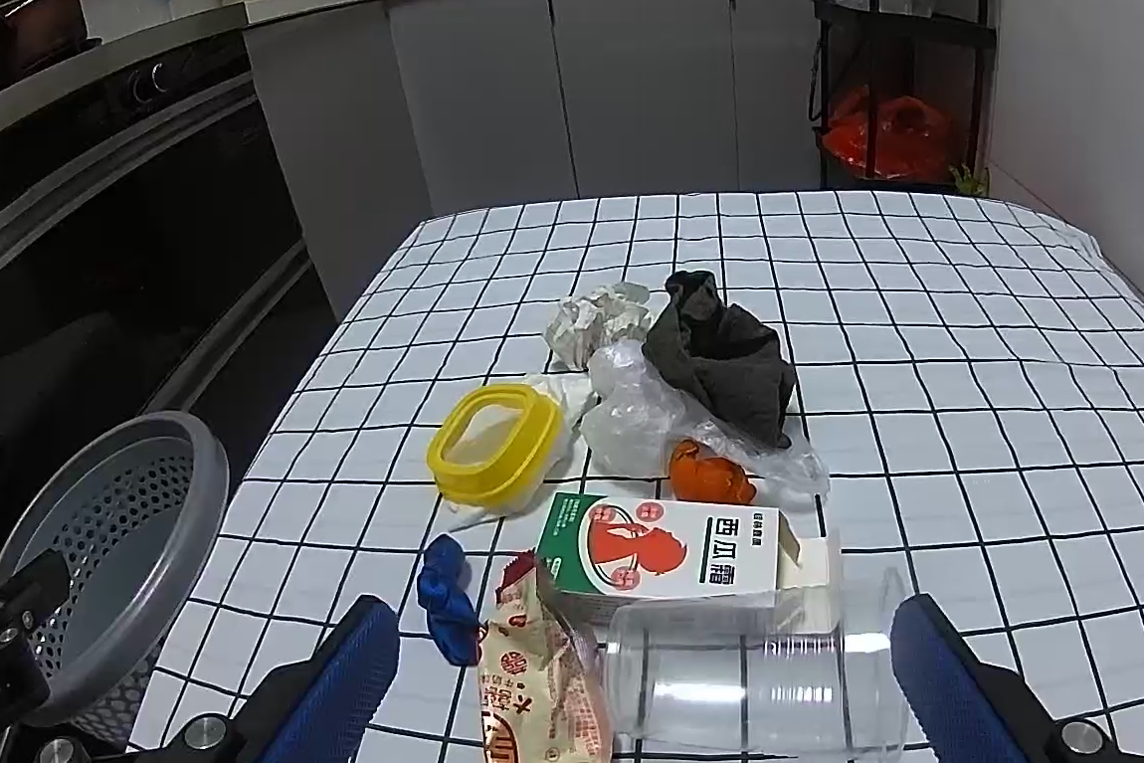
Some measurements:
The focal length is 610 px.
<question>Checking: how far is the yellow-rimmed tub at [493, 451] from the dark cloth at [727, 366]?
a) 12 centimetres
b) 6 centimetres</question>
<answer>a</answer>
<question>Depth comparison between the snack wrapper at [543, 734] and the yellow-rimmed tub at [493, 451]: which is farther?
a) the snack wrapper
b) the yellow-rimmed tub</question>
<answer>b</answer>
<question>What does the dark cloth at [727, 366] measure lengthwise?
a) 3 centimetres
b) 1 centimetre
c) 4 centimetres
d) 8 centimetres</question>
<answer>d</answer>
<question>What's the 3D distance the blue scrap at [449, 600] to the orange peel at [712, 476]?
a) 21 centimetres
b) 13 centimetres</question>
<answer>b</answer>
